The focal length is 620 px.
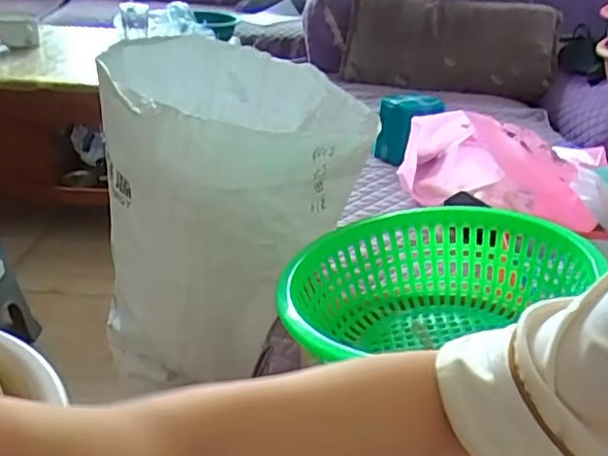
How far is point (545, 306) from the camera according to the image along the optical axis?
331 mm

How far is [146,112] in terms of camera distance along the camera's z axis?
0.755m

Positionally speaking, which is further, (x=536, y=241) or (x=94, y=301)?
(x=94, y=301)

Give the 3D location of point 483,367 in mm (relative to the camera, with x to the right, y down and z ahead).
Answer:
(95, 74, 328)

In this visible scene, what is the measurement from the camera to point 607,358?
27.6 cm

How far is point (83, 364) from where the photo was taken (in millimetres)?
1453

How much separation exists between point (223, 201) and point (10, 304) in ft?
2.682

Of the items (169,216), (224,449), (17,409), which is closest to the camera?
(17,409)

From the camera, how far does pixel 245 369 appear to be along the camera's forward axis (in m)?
1.020

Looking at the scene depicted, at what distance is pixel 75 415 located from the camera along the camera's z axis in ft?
0.702

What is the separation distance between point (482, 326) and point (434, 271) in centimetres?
8.8

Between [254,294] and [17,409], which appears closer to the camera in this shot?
[17,409]

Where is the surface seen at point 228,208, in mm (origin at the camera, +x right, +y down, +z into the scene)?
(-97, -25, 801)

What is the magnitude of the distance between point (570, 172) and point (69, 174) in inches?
51.78

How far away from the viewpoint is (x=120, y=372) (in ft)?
3.729

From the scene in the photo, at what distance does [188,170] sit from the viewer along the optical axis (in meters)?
0.772

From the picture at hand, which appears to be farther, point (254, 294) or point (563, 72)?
point (563, 72)

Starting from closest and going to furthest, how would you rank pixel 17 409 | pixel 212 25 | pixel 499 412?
pixel 17 409 → pixel 499 412 → pixel 212 25

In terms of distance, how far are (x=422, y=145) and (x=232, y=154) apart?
476 millimetres

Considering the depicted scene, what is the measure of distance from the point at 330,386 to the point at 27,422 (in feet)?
0.502

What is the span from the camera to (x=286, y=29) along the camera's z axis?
7.601ft

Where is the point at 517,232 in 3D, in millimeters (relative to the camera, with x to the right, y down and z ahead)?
(244, 5, 702)

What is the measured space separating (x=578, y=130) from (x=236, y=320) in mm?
1001
